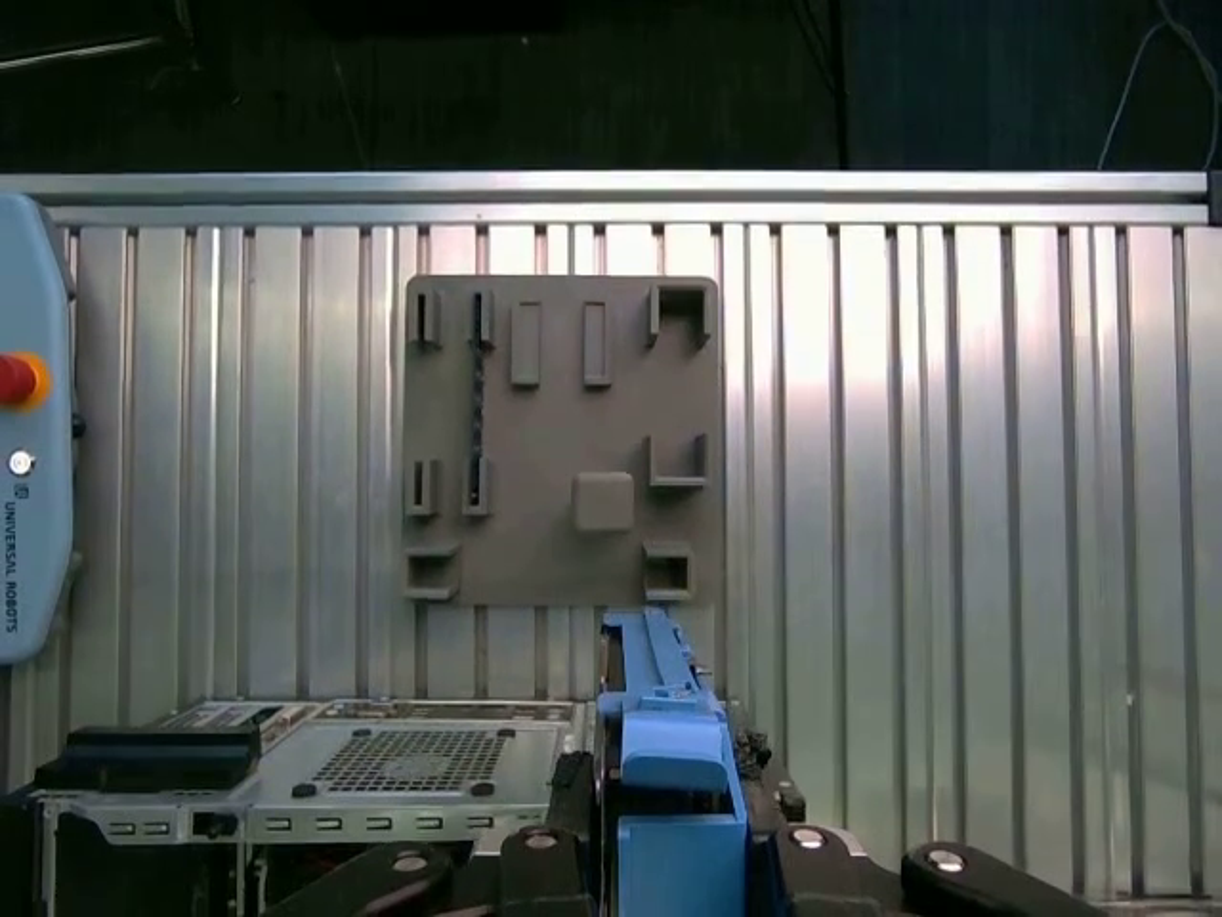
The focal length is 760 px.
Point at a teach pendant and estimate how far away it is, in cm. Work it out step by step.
Location: (29, 478)
Edges: (38, 203), (38, 654)
Size in pixels = 654 - 203 = 451 px
Actual size ≈ 28.2 cm
Depth = focal length · actual size / size in pixels = 760 · 28.2 / 451 = 47.5 cm
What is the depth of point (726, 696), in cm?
50.0
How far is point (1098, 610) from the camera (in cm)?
50.6
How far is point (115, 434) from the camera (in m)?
0.502
